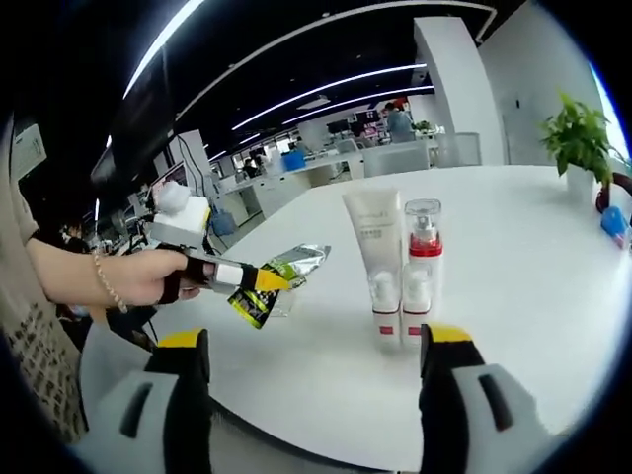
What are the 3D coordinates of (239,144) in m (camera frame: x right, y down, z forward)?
(-1.983, -2.459, 4.909)

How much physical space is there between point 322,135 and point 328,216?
5.164 m

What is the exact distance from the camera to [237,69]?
221.6 centimetres

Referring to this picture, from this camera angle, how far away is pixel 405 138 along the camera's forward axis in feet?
10.660

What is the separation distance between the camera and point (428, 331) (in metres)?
0.087

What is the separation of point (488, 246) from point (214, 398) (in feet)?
1.787

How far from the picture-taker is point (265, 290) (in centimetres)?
24.3

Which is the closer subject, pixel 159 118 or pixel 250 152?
pixel 159 118

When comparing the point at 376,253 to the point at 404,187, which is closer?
the point at 376,253

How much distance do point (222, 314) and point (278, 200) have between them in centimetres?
268.1

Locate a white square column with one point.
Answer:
[456, 79]

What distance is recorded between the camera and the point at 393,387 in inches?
6.79

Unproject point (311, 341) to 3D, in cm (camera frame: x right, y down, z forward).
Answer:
(-0.3, 15.2, 27.5)

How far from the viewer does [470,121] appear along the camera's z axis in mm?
1639

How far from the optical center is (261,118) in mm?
4672

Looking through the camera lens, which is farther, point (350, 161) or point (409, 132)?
point (409, 132)

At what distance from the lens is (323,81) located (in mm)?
3520

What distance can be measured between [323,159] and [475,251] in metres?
2.877
